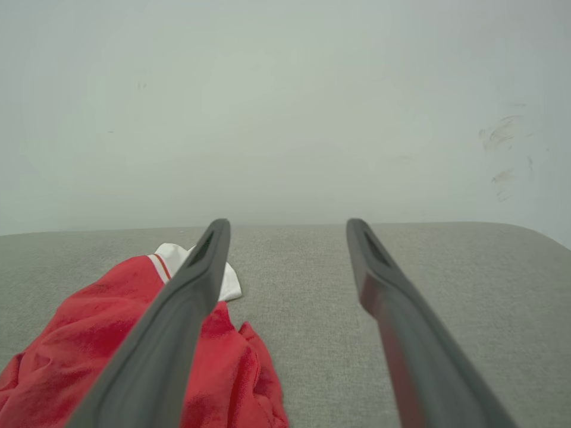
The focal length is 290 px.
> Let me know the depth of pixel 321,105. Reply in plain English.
The distance from the camera to pixel 321,105 is 58.3 centimetres.
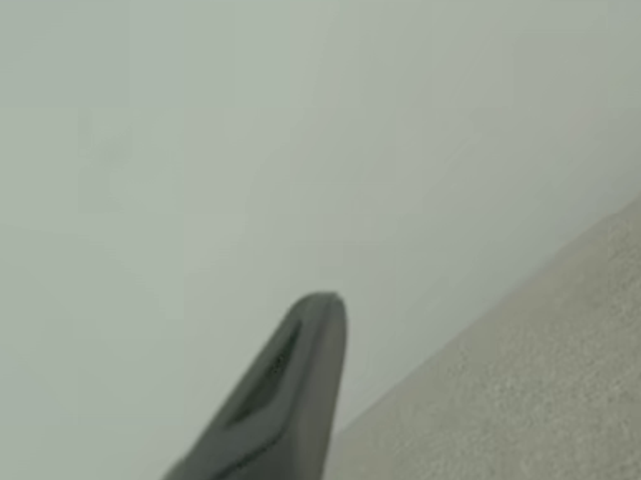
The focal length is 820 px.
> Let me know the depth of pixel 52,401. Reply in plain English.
The distance from the camera to pixel 52,401 is 89.5 centimetres.
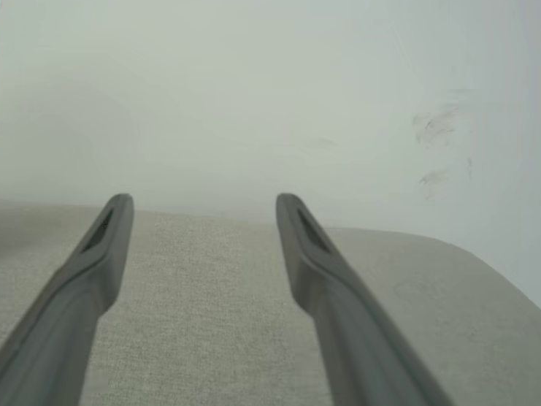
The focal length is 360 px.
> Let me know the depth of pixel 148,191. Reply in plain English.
The distance from the camera to pixel 148,191 is 61.2 centimetres.
